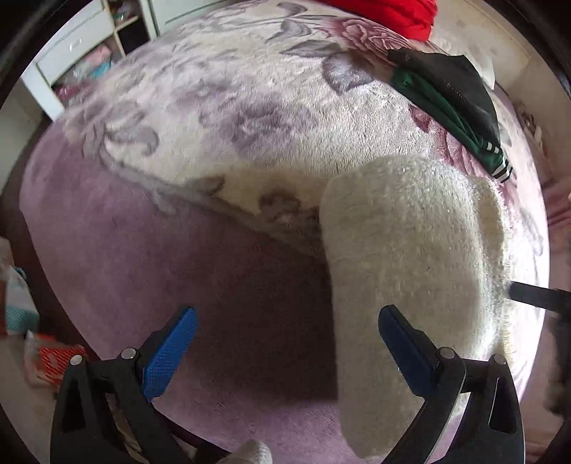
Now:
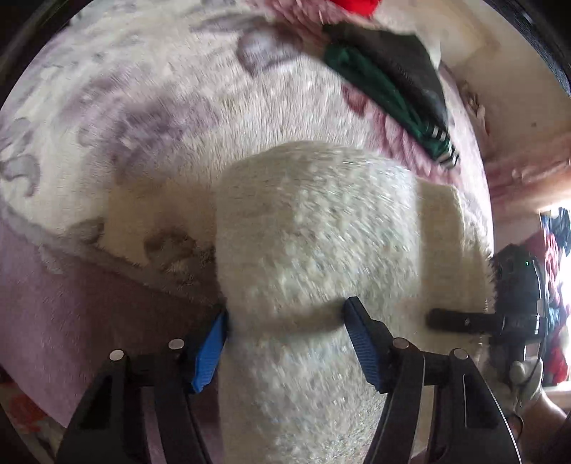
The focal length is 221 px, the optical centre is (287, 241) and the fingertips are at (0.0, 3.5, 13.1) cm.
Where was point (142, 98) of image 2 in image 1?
[253, 100]
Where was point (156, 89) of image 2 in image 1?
[263, 95]
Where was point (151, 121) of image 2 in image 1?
[263, 117]
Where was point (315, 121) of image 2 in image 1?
[390, 131]
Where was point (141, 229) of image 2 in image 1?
[256, 188]
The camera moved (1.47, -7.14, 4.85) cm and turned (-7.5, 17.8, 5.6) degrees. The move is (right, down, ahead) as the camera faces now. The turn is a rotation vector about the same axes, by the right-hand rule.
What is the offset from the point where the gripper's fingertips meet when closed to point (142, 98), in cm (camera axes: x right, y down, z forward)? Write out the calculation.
In image 1: (253, 100)
Lens distortion: too large to triangulate
Depth by eye ≈ 16.6 cm
Right of the camera ≈ -16.0 cm
Down from the camera ≈ -15.9 cm
Offset = (right, down, depth) - fingertips = (-16.0, -15.9, 16.6) - (0.0, 3.5, 13.1) = (-16.0, -19.4, 3.5) cm
If I closed now, would that point be between the fingertips? no
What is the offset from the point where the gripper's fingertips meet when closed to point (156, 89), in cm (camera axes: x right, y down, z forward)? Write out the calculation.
In image 1: (263, 95)
Lens distortion: too large to triangulate
Depth by eye ≈ 17.2 cm
Right of the camera ≈ -14.8 cm
Down from the camera ≈ -17.2 cm
Offset = (right, down, depth) - fingertips = (-14.8, -17.2, 17.2) - (0.0, 3.5, 13.1) = (-14.8, -20.7, 4.1) cm
If I closed now, would that point be between the fingertips? no
